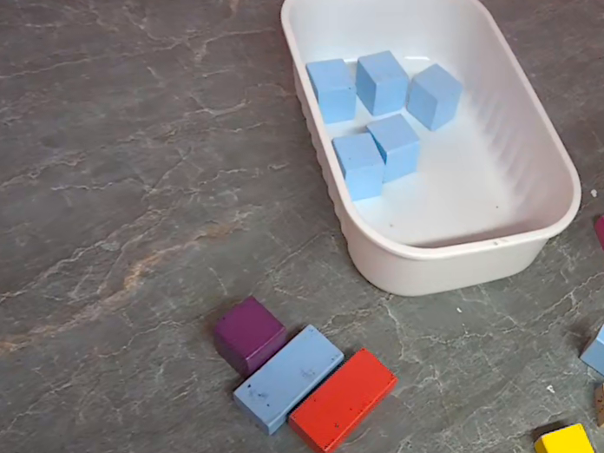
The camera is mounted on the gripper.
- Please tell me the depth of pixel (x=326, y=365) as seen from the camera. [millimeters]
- 349 millimeters
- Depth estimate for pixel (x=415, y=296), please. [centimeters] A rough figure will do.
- 39 centimeters
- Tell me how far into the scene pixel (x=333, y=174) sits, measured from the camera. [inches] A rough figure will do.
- 15 inches
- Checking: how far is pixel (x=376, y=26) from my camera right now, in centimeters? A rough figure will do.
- 50 centimeters
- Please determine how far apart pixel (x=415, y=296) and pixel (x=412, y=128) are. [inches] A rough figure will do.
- 6 inches
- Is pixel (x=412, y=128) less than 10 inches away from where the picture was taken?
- Nope
